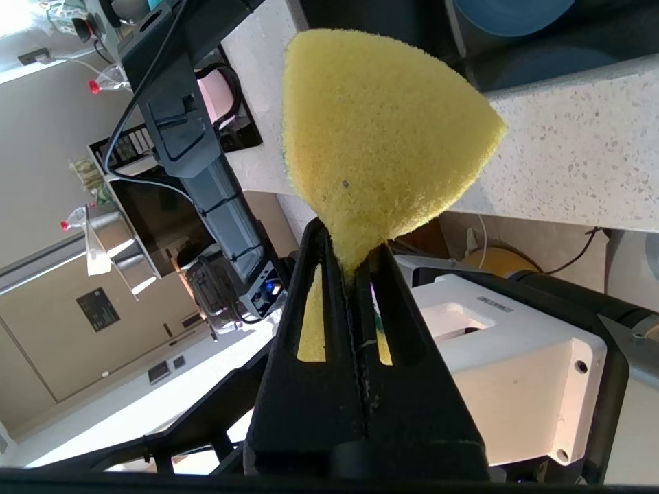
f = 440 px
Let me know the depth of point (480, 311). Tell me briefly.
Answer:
The depth is 0.459 m.
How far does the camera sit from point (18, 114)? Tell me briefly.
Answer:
Depth: 1.582 m.
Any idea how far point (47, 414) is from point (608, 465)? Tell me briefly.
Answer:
Close to 4.741 m.
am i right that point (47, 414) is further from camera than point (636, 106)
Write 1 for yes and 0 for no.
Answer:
1
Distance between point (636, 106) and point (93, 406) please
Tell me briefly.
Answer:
Looks like 4.464 m.
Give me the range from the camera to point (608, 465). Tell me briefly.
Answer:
Around 0.397 m.
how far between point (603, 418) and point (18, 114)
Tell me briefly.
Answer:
That's roughly 1.960 m.
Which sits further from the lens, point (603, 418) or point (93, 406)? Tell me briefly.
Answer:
Point (93, 406) lies farther out.
